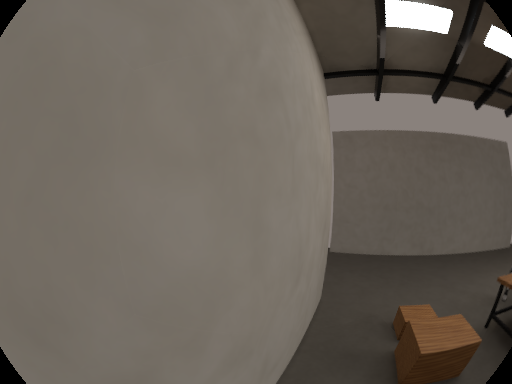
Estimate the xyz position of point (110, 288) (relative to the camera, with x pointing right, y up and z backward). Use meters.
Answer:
(-0.235, -0.156, -0.194)

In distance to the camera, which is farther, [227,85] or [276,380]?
[276,380]

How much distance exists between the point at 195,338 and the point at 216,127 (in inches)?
21.68

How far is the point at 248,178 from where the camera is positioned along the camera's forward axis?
1.846 feet

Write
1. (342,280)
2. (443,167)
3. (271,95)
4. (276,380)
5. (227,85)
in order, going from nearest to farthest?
(227,85) → (271,95) → (276,380) → (342,280) → (443,167)

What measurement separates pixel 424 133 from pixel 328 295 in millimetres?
6862

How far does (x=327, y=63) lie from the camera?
279.0cm

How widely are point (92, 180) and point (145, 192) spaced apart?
9.9cm

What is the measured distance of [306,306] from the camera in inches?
62.63

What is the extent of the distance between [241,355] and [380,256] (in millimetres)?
6542

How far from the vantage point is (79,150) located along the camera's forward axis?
0.16 meters

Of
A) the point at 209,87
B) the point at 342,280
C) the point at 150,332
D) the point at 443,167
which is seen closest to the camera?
the point at 150,332

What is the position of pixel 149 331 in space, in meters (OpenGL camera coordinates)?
(-0.212, -0.278, -0.238)

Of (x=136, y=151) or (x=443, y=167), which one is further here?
(x=443, y=167)

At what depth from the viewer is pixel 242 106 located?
1.712ft

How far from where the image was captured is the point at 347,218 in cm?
600.2

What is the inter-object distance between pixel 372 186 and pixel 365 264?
111.24 inches

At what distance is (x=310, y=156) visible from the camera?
4.452 feet

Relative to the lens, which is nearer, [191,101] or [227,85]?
[191,101]

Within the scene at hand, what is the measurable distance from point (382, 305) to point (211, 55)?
3.75 meters

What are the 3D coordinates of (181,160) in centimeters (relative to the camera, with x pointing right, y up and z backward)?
(-15.0, 6.3, -33.8)

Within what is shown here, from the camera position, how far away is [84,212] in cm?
17.3

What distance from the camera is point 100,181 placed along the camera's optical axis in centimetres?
19.7
